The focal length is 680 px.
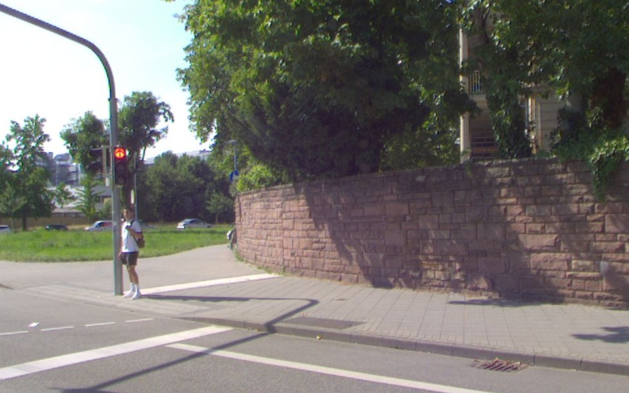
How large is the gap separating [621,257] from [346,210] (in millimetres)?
6435

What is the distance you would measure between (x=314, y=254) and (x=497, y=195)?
5928 millimetres

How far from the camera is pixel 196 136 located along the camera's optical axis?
3916 cm

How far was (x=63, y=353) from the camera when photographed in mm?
8195

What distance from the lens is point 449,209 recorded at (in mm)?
12899

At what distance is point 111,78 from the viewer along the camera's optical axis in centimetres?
1497

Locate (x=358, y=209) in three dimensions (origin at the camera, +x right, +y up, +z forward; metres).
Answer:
(0.97, -0.30, 15.12)

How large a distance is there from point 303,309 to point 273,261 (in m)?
7.93

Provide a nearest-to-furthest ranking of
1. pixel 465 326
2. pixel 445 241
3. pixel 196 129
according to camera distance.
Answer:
pixel 465 326
pixel 445 241
pixel 196 129

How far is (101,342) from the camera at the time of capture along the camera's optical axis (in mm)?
8945

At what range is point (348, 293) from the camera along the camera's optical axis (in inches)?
533

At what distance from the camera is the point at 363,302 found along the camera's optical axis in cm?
1215

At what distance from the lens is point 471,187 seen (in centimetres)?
1253

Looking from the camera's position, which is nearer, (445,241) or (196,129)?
(445,241)

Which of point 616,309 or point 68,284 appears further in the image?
point 68,284

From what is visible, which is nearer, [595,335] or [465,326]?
[595,335]

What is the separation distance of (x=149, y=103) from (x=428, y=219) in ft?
142

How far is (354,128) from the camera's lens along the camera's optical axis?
15589mm

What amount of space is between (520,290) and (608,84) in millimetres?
7017

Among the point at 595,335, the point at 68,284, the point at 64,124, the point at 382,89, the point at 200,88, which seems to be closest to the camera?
the point at 595,335

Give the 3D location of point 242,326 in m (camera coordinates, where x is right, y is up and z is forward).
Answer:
(-1.11, -1.93, 10.42)

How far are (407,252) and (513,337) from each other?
5196 millimetres

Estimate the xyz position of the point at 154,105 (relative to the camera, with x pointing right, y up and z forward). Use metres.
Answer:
(-12.42, 6.74, 52.78)
